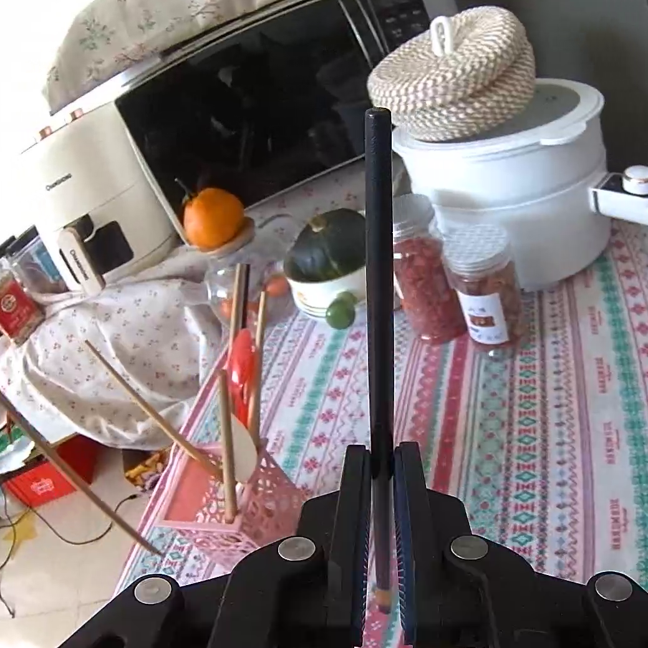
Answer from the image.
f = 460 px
width of the jar label at pixel (482, 310) in scene (cm) ... 3.7
the wooden chopstick at pixel (156, 417) depth (from camera) (cm) ... 32.1
camera-to-jar label at pixel (482, 310) distance (cm) ... 39.9
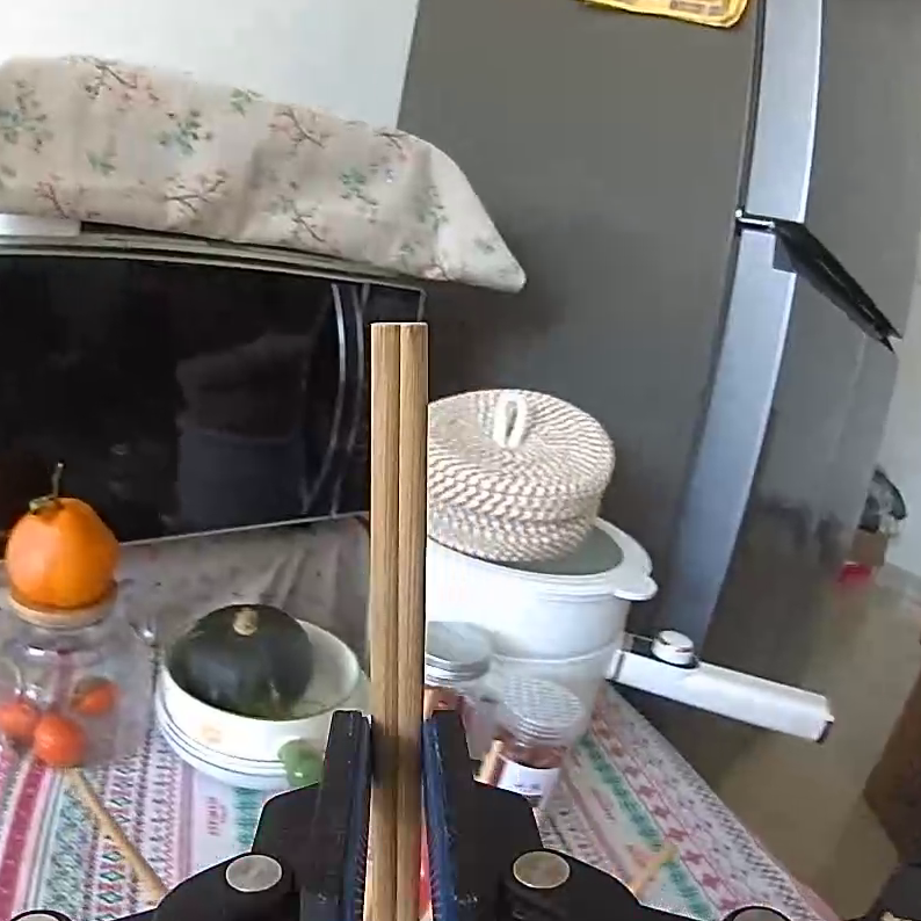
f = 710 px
width of the green squash at pixel (243, 660) in scene (cm) ... 10.3
the microwave at pixel (190, 377) depth (from camera) (cm) ... 58.0
camera-to-green squash at pixel (243, 660) distance (cm) ... 50.6
